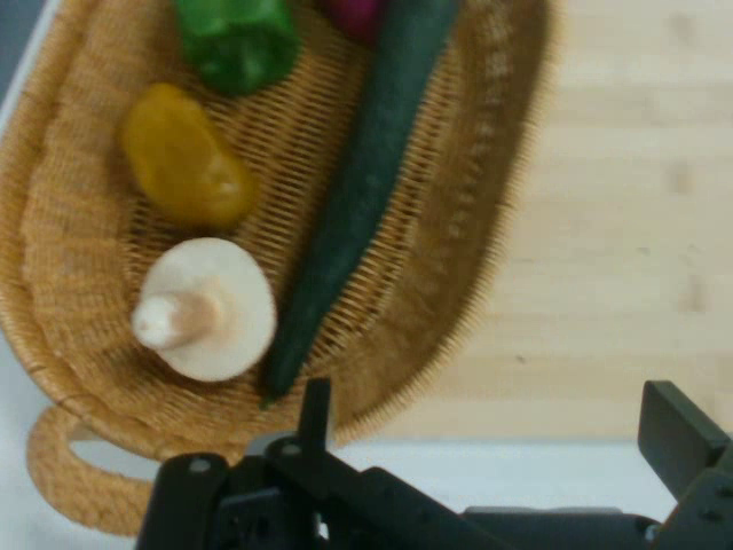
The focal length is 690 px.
Is the yellow pepper @ (189, 172) more than 100 millimeters in width? Yes or no?
No.
I'm curious how long the yellow pepper @ (189, 172) is.
83 millimeters.
